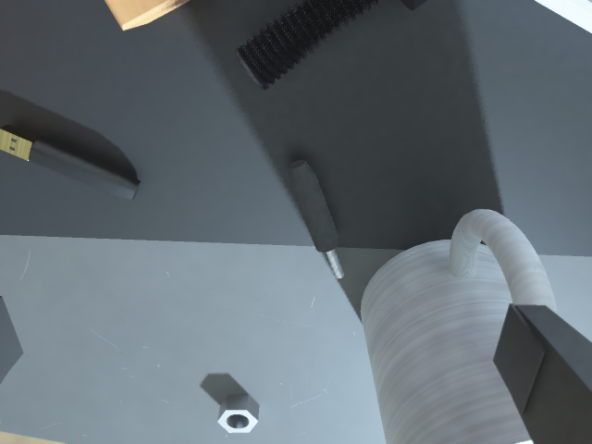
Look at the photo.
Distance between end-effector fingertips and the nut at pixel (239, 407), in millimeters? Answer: Around 154 mm, I'd say.
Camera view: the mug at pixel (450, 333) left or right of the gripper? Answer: My answer: right.
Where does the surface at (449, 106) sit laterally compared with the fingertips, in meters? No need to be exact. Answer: Should be 0.06 m to the right.
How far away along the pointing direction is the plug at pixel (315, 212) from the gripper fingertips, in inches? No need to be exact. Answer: The plug at pixel (315, 212): 3 in.
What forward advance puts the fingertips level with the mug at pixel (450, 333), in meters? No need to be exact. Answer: That'd be 0.04 m.
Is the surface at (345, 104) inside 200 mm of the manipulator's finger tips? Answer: yes
